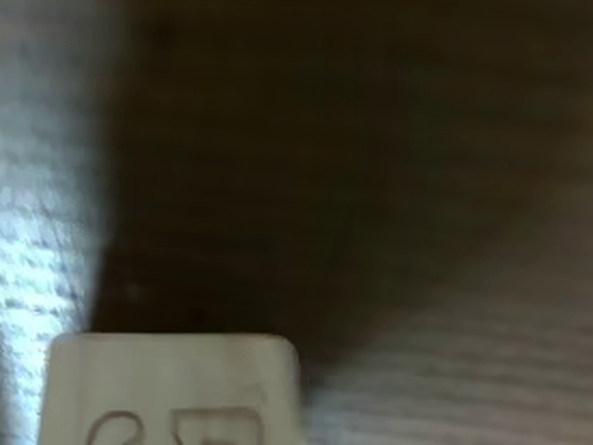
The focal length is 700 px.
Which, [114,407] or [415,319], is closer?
[114,407]

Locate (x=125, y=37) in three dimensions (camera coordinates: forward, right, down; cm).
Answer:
(8.6, -2.1, -2.3)

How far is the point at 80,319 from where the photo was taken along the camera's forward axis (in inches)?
3.88

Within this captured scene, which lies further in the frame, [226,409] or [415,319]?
[415,319]

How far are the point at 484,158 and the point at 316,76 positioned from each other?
24 millimetres

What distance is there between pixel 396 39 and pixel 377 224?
0.024 m

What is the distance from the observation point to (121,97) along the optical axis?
3.48 inches

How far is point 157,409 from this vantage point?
0.255 ft

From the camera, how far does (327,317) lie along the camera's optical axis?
103 mm

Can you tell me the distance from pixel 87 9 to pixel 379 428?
0.074 meters

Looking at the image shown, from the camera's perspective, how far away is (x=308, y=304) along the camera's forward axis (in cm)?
10.2

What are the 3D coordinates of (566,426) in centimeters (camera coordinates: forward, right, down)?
(11.4, 4.0, 3.1)

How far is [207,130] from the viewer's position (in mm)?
91

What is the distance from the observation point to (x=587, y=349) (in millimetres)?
109

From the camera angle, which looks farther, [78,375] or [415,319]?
[415,319]

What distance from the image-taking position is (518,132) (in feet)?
0.316

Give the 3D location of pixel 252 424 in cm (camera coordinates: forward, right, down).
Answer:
(7.8, -0.5, 2.3)

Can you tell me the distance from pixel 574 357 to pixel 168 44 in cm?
7.3

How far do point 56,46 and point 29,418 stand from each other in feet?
0.190

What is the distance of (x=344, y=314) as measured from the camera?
0.338 ft

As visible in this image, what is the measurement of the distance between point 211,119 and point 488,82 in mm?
34
